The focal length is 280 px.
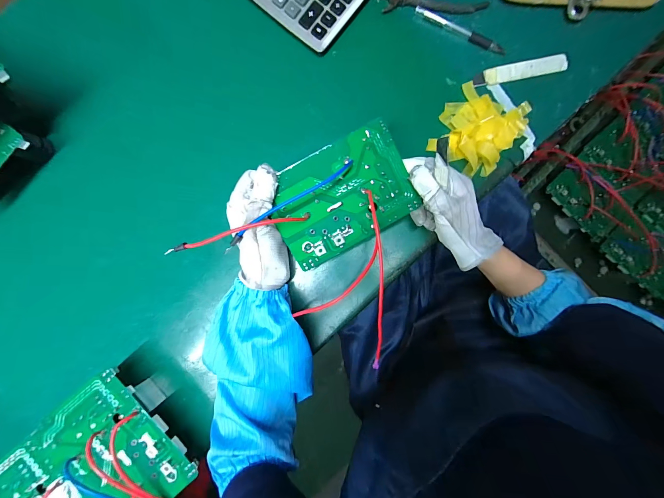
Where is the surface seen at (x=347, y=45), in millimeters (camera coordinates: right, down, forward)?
(21, -278, 386)

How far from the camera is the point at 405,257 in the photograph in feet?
1.251

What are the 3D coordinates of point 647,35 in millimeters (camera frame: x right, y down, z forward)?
(464, -314, 415)

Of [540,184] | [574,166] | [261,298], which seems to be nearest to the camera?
[261,298]

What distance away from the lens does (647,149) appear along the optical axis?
23.21 inches

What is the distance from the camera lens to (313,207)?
1.028 feet

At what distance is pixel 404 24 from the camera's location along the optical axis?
390 mm

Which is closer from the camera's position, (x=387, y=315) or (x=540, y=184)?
(x=387, y=315)

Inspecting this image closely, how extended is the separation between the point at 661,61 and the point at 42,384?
1373 millimetres

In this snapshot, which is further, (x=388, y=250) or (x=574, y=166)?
(x=574, y=166)

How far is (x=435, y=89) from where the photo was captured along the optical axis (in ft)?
1.279

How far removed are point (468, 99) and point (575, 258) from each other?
20.37 inches

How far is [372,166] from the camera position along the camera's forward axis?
0.315 meters

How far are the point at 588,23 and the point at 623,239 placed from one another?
1.467 feet

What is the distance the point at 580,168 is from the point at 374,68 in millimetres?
499

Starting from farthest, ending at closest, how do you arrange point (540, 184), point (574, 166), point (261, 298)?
point (540, 184) > point (574, 166) > point (261, 298)

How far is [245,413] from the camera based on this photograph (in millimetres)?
307

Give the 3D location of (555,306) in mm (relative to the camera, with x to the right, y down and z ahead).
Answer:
(248, 64, 313)

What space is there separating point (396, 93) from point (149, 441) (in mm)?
525

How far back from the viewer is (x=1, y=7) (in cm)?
36.3

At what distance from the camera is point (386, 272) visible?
37.7 cm

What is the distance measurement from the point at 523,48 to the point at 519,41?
0.012m

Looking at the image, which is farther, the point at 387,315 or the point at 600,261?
the point at 600,261
